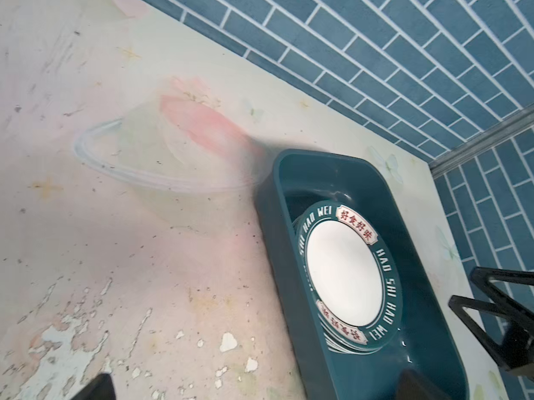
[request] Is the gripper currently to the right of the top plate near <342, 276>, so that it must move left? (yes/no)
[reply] No
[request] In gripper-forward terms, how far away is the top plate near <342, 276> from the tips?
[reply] 239mm forward.
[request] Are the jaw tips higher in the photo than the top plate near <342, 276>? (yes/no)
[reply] No.
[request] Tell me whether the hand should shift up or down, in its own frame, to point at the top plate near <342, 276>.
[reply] Down.
